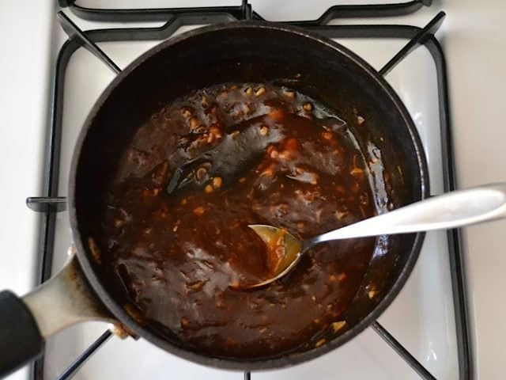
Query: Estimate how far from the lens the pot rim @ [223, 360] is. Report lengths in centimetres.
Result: Its depth is about 52.6 centimetres.
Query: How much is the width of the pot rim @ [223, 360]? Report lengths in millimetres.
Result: I'd put it at 180 millimetres.
